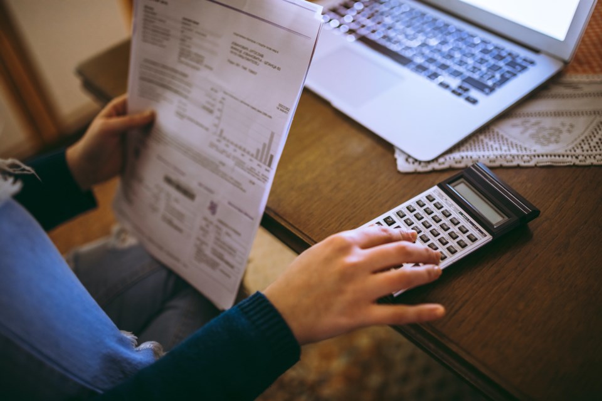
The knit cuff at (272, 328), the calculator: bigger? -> calculator
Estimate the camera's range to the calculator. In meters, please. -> 0.506
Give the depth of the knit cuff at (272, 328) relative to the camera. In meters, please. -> 0.456
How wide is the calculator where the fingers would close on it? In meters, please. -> 0.071
